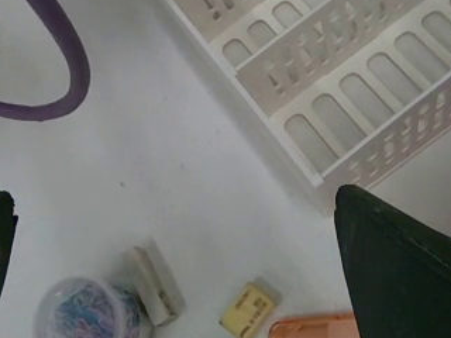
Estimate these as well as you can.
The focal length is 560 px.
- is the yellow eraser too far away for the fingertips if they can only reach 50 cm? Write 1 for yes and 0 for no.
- 0
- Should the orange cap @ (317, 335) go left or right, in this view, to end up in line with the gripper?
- left
